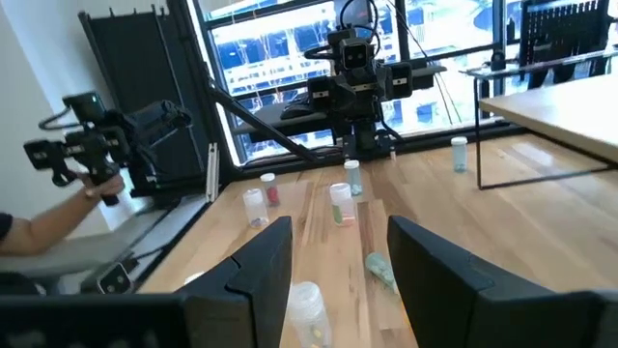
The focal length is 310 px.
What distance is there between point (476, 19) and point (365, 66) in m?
3.37

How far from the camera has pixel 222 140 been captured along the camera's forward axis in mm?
755

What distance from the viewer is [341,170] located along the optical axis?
714 millimetres

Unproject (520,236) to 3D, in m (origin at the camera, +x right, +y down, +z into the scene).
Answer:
(0.251, 0.075, 0.381)

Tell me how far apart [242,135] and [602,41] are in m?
2.51

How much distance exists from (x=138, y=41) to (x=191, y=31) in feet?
4.45

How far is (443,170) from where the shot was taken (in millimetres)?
604

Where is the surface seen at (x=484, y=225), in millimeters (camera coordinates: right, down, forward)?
(225, 68, 417)

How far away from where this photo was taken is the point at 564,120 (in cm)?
30.4

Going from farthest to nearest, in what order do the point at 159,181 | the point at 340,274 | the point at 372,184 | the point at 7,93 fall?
the point at 7,93
the point at 159,181
the point at 372,184
the point at 340,274

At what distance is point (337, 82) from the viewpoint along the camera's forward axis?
0.56 meters

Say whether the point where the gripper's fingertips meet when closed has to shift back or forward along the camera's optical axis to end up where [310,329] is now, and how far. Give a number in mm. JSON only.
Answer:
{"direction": "forward", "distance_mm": 161}

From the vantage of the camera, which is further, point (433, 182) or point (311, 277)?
point (433, 182)

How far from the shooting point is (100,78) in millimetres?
1693

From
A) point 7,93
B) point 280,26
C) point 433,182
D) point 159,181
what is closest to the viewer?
point 433,182

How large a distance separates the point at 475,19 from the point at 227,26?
2.65m

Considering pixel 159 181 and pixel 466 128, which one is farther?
pixel 159 181

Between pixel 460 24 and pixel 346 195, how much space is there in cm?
350.5

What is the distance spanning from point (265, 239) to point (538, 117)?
354mm

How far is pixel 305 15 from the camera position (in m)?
3.42

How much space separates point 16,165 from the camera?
1.28 metres

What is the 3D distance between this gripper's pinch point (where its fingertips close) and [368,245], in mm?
334

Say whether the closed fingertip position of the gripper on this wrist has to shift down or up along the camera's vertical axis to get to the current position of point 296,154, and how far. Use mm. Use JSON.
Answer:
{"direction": "up", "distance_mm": 69}

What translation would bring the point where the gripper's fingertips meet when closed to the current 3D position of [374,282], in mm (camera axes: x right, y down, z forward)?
(56, 104, 248)

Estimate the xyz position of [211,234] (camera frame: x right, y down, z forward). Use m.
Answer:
(-0.181, 0.103, 0.544)

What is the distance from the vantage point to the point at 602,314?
0.04 meters

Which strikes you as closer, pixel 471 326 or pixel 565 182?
pixel 471 326
